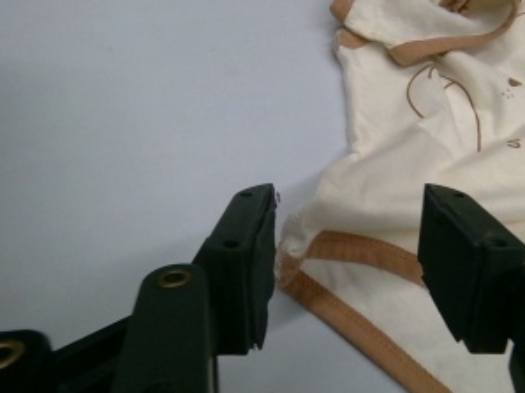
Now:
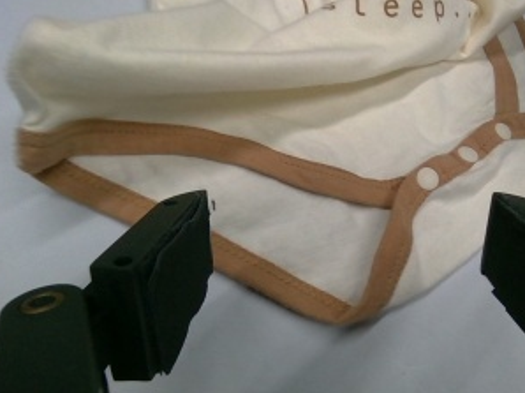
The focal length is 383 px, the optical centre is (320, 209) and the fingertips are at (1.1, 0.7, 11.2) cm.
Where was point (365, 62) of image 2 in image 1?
out of view
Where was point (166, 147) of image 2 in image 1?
[362, 257]
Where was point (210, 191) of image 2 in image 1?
[398, 308]
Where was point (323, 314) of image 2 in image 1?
out of view
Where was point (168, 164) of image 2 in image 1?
[363, 274]
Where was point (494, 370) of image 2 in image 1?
out of view
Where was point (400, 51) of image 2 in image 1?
out of view
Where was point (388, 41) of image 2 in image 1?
out of view
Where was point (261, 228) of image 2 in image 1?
[437, 350]
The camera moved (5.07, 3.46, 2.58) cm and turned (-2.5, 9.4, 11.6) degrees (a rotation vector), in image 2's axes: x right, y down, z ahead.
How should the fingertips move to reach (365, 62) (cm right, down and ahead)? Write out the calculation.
Match in image 1: out of view, so can't triangulate
Depth by eye ≈ 17.5 cm
Right of the camera = (x - centre x) · depth / focal length = (365 - 320) · 17.5 / 383 = 2.1 cm
Down from the camera = (y - centre y) · depth / focal length = (62 - 209) · 17.5 / 383 = -6.7 cm
From the fingertips = (right, down, depth) - fingertips = (2.1, -6.7, 17.5) - (1.1, 0.7, 11.2) = (1.0, -7.4, 6.3) cm
Between the fingers? no
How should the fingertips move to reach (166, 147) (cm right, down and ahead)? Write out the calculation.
Match in image 1: (362, 257)
Lens distortion: small
Corrected for the turn = (362, 257) rotated by (2.5, -9.4, -11.6) degrees = (306, 237)
Shift in x = 306 - 166 = 140 px
Pixels from centre = 306 - 320 = -14 px
Depth = (focal length · move right - pixels from centre · move ahead) / shift = (383 · 5.07 - (-14) · 2.58) / 140 = (1941.81 - (-36.12)) / 140 = 1977.93 / 140 = 14.1 cm
Right of the camera = (x - centre x) · depth / focal length = (166 - 320) · 14.1 / 383 = -5.7 cm
Down from the camera = (y - centre y) · depth / focal length = (147 - 209) · 14.1 / 383 = -2.3 cm
From the fingertips = (right, down, depth) - fingertips = (-5.7, -2.3, 14.1) - (1.1, 0.7, 11.2) = (-6.8, -3.0, 2.9) cm
Between the fingers? no
